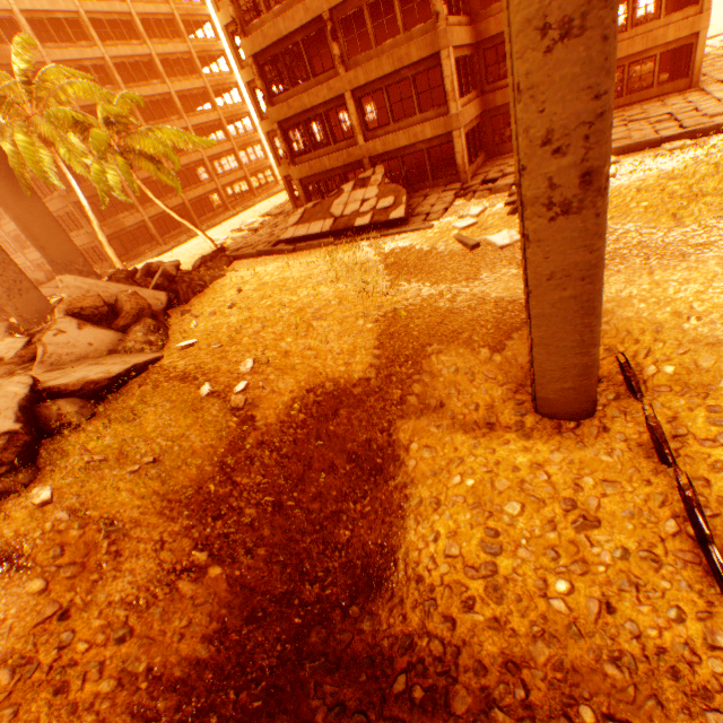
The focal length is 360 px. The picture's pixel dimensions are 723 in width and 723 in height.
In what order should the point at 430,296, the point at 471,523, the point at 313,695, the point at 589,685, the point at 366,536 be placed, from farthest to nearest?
the point at 430,296 → the point at 366,536 → the point at 471,523 → the point at 313,695 → the point at 589,685

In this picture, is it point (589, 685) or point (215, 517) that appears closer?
point (589, 685)

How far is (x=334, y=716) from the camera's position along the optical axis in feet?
16.3

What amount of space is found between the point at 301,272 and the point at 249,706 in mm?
11736

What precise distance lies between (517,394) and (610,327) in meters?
2.68

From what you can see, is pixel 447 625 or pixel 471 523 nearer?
pixel 447 625

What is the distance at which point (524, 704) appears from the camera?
451 cm

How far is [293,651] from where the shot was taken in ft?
18.2

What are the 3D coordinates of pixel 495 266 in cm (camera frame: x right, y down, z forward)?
(423, -302, 1143)

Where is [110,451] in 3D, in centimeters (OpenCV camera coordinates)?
(-484, 173, 696)

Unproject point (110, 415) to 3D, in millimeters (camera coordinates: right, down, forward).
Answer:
(-5448, 1163, 7836)

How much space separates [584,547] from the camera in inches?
226

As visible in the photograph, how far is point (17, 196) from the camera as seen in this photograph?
17.7 metres

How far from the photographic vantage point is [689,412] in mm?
6766

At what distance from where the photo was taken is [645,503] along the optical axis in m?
5.98

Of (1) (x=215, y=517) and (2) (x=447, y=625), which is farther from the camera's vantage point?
(1) (x=215, y=517)

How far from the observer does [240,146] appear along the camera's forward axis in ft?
141

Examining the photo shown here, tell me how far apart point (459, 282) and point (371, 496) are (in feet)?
23.1

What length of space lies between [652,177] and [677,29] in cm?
1413

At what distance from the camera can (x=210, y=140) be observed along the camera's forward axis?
727 inches

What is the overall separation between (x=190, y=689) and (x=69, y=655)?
170 cm

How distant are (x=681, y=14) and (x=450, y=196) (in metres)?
15.4

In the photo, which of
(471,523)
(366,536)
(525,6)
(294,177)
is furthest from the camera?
(294,177)
